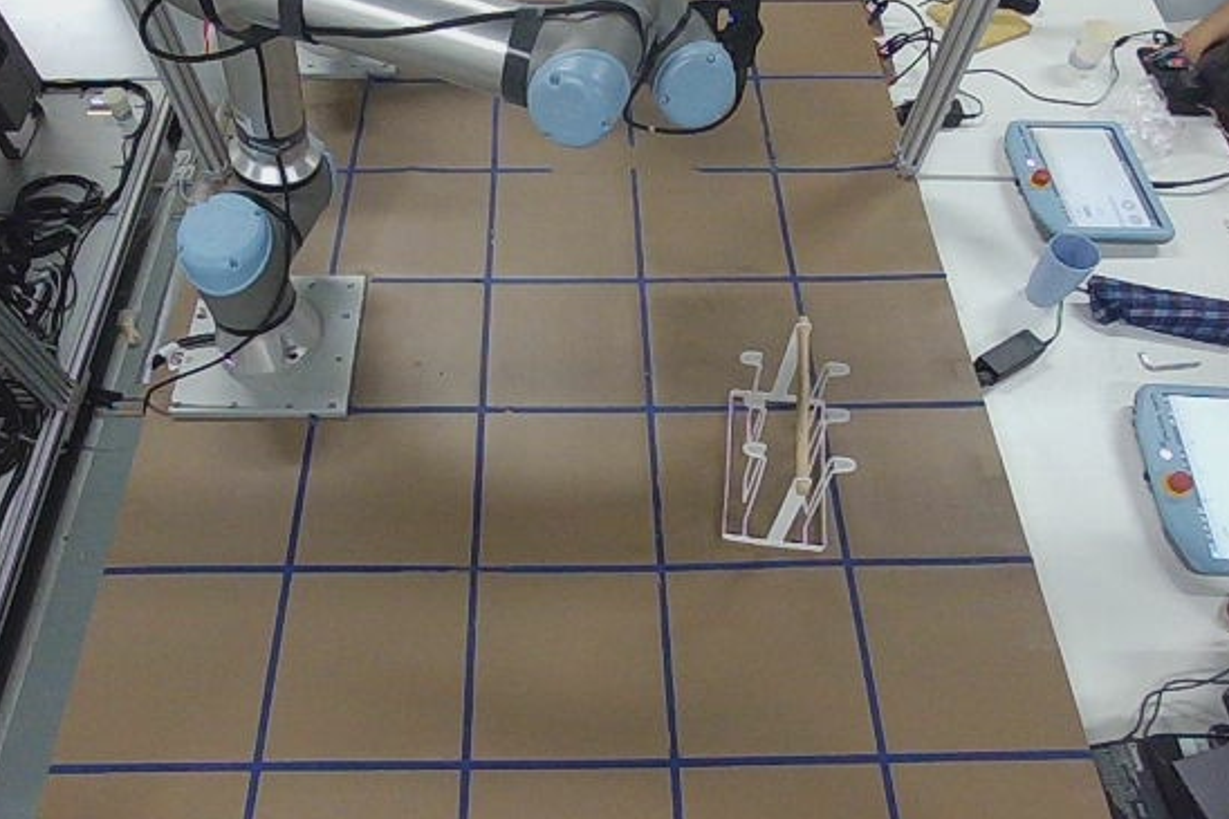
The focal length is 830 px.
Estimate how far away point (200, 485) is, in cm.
112.3
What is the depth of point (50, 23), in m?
2.94
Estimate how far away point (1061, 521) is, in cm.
117.6
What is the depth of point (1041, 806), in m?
0.92
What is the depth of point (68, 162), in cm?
239.8
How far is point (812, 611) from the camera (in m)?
1.03
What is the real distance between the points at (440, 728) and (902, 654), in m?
0.56
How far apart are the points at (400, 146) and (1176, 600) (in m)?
1.38
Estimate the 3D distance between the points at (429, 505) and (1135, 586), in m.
0.96
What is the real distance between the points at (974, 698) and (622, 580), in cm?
43.6
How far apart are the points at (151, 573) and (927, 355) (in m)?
1.12
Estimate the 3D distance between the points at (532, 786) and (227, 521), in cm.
52.5
